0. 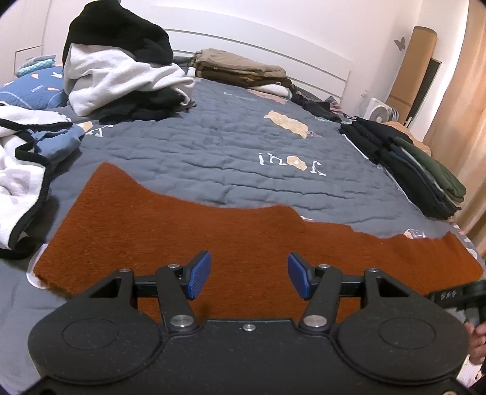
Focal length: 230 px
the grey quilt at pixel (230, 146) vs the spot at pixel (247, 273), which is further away The grey quilt at pixel (230, 146).
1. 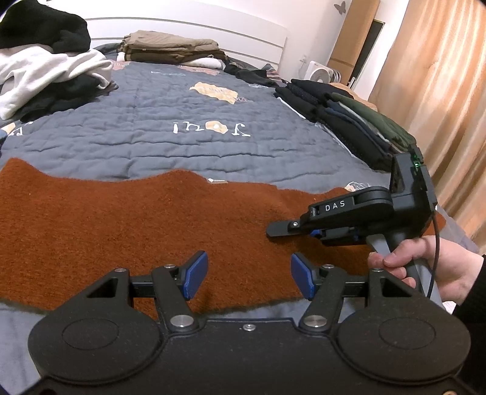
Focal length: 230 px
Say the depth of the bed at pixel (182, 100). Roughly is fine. About 64 cm.
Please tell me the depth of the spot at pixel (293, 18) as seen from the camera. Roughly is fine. About 149 cm.
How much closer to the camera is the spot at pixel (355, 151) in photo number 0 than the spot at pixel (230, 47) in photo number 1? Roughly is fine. 55 cm.
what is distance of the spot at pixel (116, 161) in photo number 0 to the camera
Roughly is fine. About 36 cm.
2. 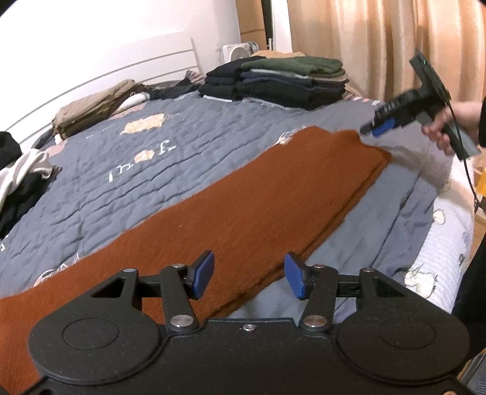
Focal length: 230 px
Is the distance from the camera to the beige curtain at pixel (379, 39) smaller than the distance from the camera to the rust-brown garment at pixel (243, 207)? No.
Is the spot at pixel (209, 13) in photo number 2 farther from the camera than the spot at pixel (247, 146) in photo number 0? Yes.
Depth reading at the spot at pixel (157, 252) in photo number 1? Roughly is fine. About 21 cm.
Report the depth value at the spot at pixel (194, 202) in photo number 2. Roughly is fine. About 32 cm.
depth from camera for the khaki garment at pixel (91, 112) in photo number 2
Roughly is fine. About 107 cm.
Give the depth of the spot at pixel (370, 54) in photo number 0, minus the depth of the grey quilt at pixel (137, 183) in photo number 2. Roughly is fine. 113 cm.
